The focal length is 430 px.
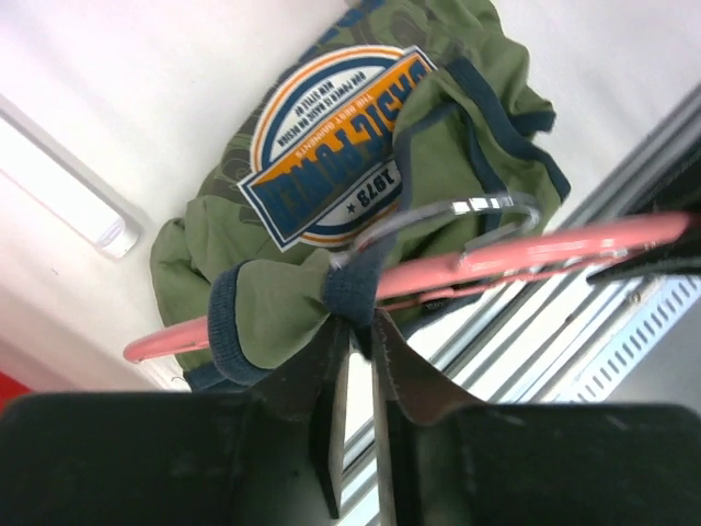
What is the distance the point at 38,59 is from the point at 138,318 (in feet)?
0.713

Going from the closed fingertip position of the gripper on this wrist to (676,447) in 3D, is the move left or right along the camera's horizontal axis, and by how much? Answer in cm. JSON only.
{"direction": "right", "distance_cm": 2.3}

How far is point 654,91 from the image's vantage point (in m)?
0.415

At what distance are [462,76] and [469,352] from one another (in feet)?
0.781

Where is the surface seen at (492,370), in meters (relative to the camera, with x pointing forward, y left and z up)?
(0.402, -0.128, -0.101)

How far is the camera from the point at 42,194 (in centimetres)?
31.9

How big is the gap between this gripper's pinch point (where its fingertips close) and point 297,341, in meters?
0.025

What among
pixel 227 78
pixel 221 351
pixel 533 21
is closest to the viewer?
pixel 221 351

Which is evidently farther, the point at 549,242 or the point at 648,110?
the point at 648,110

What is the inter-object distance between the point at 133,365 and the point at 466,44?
1.222 feet

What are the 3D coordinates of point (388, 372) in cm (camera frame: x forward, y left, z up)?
(9.0, -0.7, -2.3)

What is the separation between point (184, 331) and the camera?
0.194 m

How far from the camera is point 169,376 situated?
358 mm

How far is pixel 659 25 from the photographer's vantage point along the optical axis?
41.2 cm

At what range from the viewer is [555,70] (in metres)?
0.398

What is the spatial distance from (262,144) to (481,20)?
0.213 metres

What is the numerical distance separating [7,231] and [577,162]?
0.498m

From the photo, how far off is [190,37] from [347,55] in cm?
14.1

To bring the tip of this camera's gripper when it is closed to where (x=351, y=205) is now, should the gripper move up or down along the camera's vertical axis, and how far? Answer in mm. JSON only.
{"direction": "up", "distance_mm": 64}

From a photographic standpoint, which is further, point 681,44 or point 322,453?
point 681,44

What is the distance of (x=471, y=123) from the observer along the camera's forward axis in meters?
0.316

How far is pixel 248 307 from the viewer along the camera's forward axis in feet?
0.532

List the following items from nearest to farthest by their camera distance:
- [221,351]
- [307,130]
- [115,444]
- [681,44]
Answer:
1. [115,444]
2. [221,351]
3. [307,130]
4. [681,44]

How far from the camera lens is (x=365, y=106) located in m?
0.316

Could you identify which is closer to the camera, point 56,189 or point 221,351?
point 221,351

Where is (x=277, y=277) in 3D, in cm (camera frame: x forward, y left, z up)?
(16.4, 3.0, -0.5)

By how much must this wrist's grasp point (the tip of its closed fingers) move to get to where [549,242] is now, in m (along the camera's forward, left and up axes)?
(0.016, -0.074, 0.027)
